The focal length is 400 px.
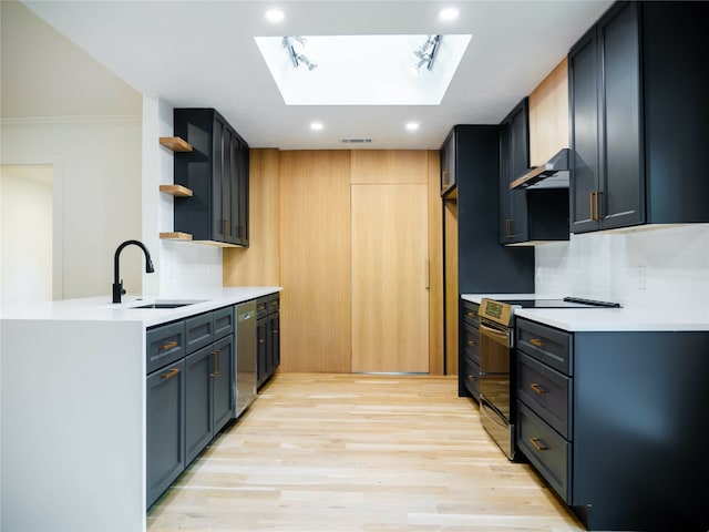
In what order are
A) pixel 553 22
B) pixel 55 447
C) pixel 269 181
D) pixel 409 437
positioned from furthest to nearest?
pixel 269 181
pixel 409 437
pixel 553 22
pixel 55 447

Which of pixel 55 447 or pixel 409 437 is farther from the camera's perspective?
pixel 409 437

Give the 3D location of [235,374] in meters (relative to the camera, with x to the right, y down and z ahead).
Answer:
(-0.87, 0.78, 2.92)

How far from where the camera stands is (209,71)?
2.61 metres

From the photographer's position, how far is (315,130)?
3.80 metres

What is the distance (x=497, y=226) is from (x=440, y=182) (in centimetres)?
98

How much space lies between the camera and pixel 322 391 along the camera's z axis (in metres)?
3.80

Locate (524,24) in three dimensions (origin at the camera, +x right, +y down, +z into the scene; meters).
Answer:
(0.89, -1.26, 2.09)

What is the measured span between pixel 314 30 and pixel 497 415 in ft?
8.38

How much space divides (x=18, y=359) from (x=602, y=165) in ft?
9.33

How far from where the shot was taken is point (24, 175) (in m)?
5.18

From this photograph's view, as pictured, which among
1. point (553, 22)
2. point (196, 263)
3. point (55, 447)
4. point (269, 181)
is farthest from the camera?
point (269, 181)

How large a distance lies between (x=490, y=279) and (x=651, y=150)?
2.09m

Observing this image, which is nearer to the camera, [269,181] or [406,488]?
[406,488]

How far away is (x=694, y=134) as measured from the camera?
1729mm

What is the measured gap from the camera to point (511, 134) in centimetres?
338

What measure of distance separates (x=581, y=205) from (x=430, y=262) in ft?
7.31

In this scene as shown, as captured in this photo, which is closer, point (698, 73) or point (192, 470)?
point (698, 73)

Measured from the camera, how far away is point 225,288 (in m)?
4.06

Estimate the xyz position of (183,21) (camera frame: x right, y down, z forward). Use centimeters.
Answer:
(-88, -126, 207)

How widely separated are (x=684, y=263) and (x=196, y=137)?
3313 mm

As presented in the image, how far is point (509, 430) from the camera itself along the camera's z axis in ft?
7.95

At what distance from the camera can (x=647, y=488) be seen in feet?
5.65
